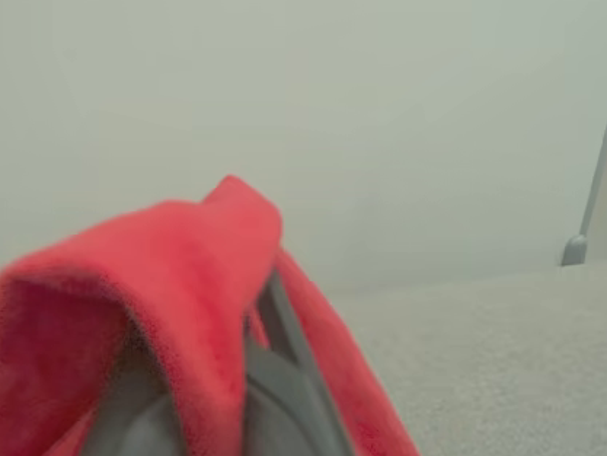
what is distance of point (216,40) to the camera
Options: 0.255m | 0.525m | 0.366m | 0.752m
0.752m
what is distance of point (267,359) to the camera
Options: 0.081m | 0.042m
0.081m
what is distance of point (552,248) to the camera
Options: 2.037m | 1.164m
1.164m
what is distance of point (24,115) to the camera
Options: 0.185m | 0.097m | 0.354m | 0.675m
0.675m
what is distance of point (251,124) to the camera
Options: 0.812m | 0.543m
0.812m
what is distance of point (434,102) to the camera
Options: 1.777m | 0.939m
0.939m
